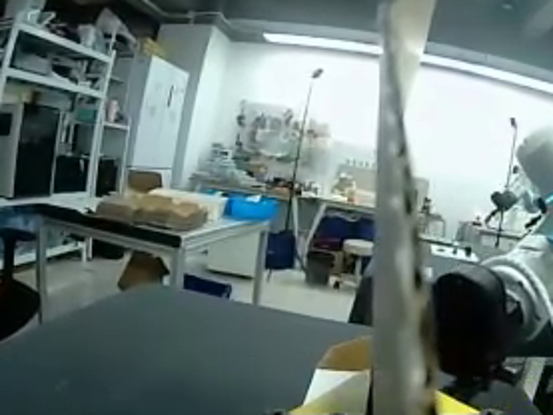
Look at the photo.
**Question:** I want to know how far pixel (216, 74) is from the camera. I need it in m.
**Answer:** 4.833

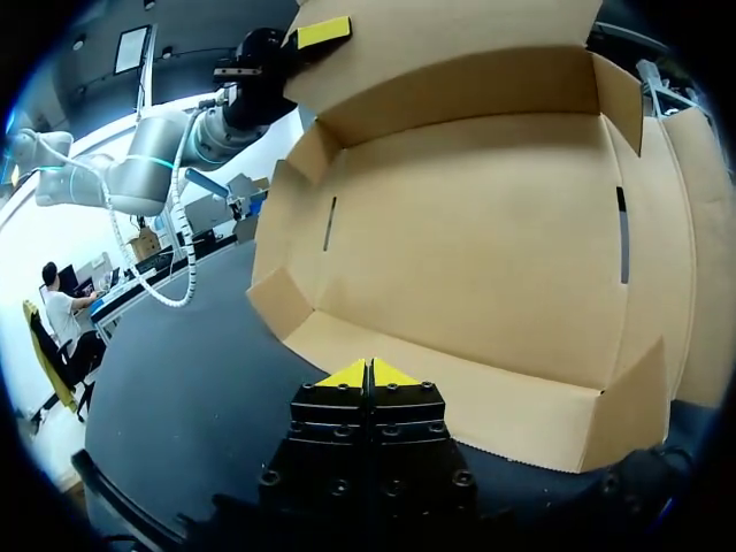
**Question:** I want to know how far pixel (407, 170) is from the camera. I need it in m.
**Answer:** 0.151

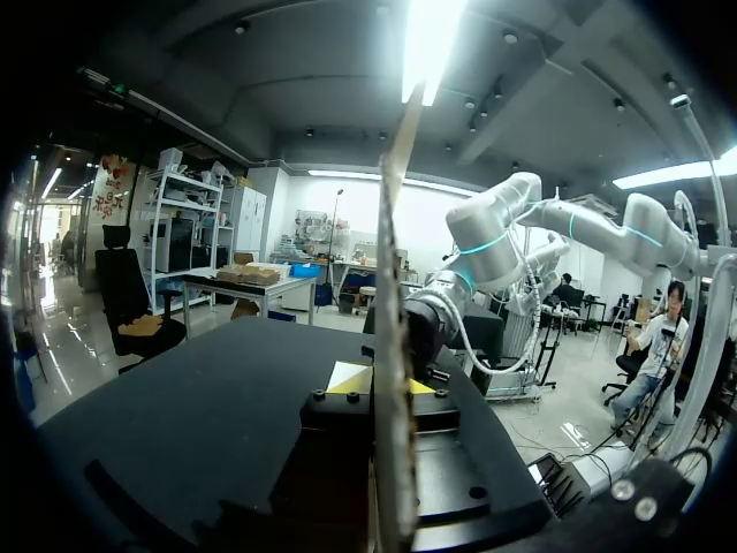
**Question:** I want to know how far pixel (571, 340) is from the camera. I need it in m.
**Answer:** 3.281

